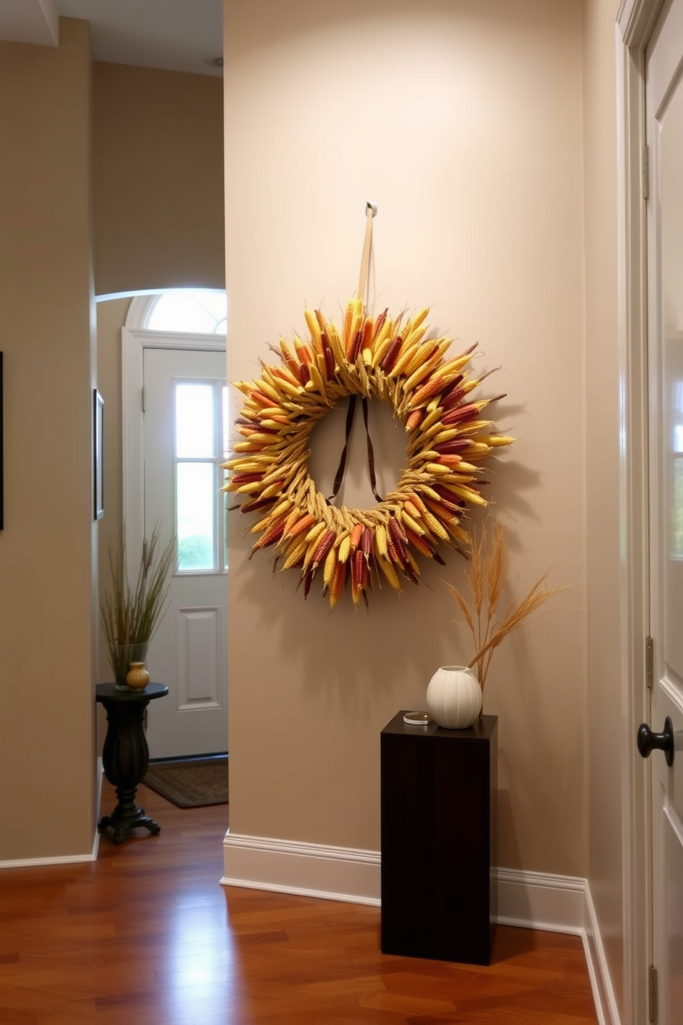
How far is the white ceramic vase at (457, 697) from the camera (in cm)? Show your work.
Opposite edges: (454, 666), (454, 729)
Real size ≈ 18.4 cm
Size in pixels = 729 - 666 = 63 px
Focal length ≈ 980 px
Distance = focal length · real size / size in pixels = 980 · 18.4 / 63 = 286.2 cm
